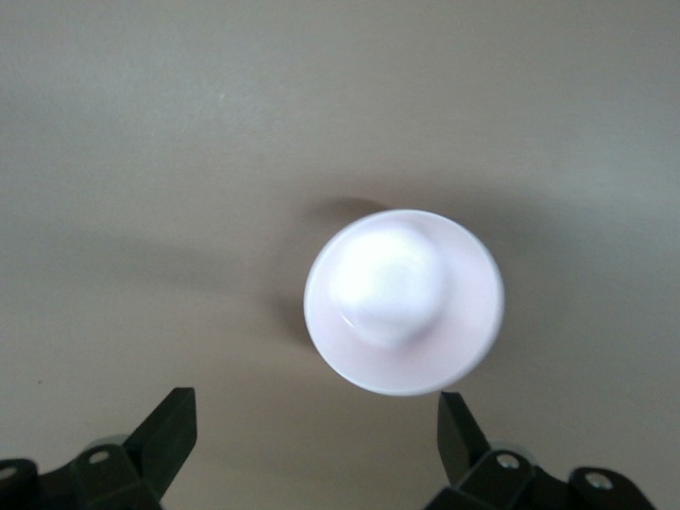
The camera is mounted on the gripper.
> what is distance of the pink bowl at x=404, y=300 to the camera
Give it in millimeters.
293 millimeters.
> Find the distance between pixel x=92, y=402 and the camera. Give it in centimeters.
31.4 centimeters.
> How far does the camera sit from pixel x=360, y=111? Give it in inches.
10.6 inches.
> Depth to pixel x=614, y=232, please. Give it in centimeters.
28.8 centimeters.
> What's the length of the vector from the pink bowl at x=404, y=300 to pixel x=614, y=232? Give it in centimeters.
15.6 centimeters.
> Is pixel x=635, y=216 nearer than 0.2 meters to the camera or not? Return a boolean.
False
